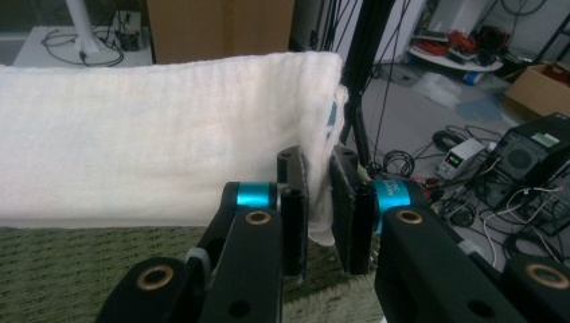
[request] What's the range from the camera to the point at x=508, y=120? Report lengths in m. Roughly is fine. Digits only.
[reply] 2.0
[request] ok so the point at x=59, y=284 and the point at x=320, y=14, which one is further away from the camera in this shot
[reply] point at x=320, y=14
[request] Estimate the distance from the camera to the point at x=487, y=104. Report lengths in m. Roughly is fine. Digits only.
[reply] 2.1
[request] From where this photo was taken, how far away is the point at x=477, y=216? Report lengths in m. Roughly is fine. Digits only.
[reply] 1.3
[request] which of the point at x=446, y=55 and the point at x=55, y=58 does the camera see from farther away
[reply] point at x=446, y=55
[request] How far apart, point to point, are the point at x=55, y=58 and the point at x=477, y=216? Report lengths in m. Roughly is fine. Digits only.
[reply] 2.3
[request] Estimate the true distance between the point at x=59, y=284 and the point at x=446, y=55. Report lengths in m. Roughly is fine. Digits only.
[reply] 2.7
